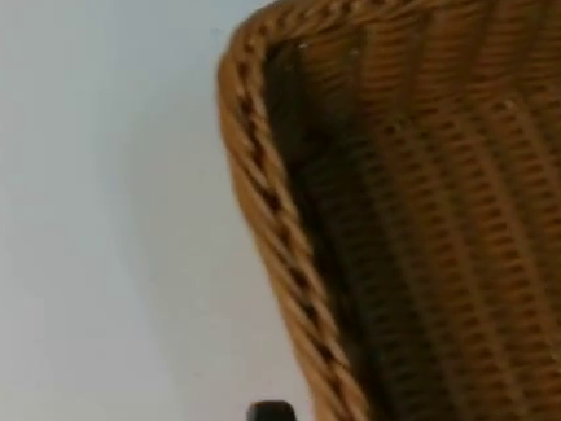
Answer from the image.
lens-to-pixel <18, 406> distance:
264 millimetres.
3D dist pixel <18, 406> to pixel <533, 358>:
174 millimetres.
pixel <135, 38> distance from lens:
306 millimetres.
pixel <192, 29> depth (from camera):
310 millimetres.
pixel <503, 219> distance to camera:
285 millimetres.
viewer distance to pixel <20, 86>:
294 millimetres.
